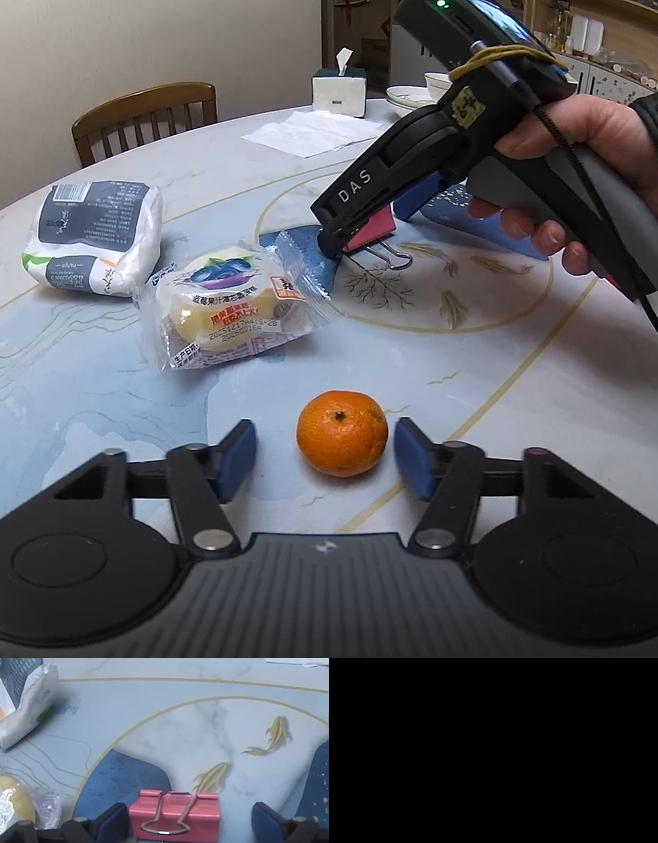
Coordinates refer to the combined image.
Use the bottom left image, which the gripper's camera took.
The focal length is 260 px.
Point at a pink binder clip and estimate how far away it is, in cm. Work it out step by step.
Location: (175, 816)
Endpoints: (133, 833), (218, 836)
Size in the image = √((218 - 133)² + (836 - 833)²) = 85 px
Physical size ≈ 5.0 cm
Depth = focal length · physical size / size in the image = 260 · 5.0 / 85 = 15.3 cm
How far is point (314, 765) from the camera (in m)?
0.18
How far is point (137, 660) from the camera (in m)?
0.26
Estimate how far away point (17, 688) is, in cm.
18.9
